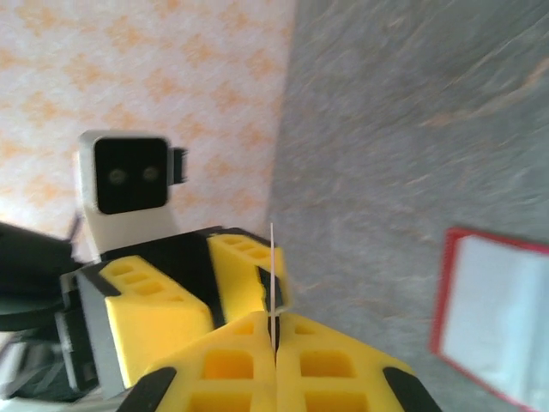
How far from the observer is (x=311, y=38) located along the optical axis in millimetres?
523

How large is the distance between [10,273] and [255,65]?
549mm

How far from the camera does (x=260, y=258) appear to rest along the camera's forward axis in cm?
16.3

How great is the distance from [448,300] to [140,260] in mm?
227

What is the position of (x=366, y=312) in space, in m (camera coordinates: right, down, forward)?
(0.097, 0.119, 0.364)

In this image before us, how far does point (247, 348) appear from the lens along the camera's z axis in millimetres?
71

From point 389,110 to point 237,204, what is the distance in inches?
16.55

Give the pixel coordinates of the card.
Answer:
(273, 257)

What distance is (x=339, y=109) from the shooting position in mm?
436

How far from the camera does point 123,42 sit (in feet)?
1.849

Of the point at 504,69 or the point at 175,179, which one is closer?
the point at 175,179

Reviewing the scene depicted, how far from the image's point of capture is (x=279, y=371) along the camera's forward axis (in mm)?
62

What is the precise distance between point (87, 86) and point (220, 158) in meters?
0.257

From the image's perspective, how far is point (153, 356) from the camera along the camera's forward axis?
0.119 m

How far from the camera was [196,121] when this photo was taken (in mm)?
635

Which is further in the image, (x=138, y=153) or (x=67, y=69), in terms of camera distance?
(x=67, y=69)

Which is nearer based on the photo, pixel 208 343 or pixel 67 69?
pixel 208 343

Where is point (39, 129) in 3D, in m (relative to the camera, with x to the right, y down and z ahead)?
(-0.401, -0.124, 0.557)
